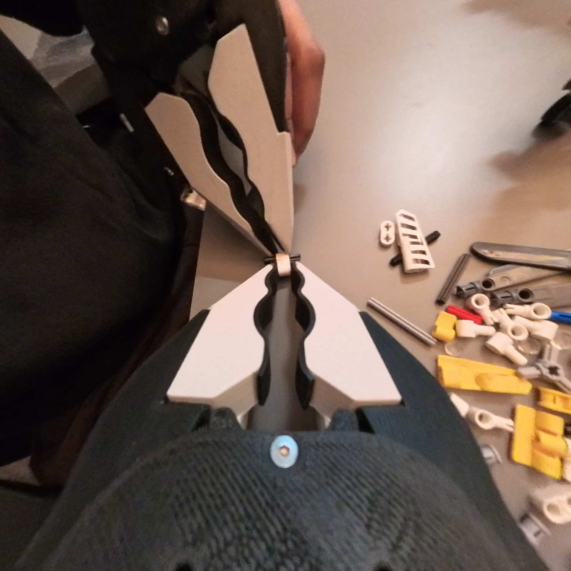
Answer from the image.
Give me the depth of the point at column 270, row 413. In centimetres, please. -> 14
Estimate depth: the point at column 71, row 42. In centimetres, please. -> 171
How far away from the viewer does the point at column 127, row 67 sit (centimetres)? -> 11
Is the point at column 133, row 399 nearer the camera than the point at column 55, row 272, or is it the reverse? -> point at column 133, row 399
I'd like to know the distance between the point at column 133, row 399 and the point at column 122, row 228. In centimetres, please. -> 19
Determine whether the point at column 122, row 228 is positioned at a distance of less than 30 centimeters from the camera. Reply YES or NO. -> YES
